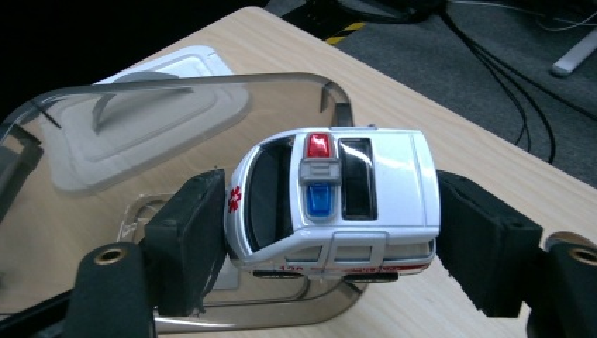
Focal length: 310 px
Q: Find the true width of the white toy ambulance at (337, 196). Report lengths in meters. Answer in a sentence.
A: The white toy ambulance at (337, 196) measures 0.057 m across.
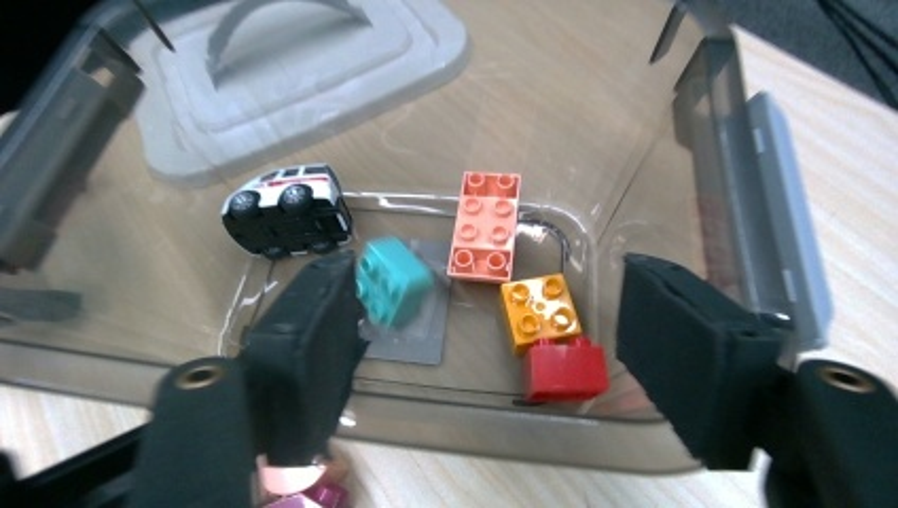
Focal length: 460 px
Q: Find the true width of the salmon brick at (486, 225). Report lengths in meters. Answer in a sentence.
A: The salmon brick at (486, 225) measures 0.031 m across.
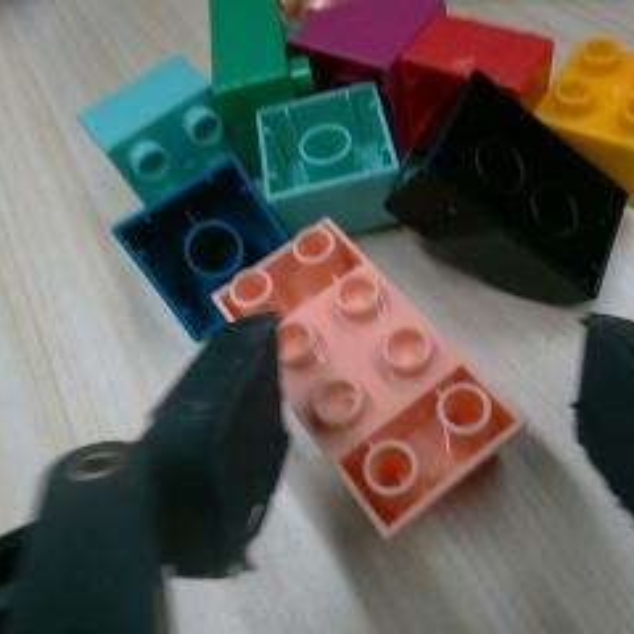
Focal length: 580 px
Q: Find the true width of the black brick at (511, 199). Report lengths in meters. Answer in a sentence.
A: The black brick at (511, 199) measures 0.047 m across.
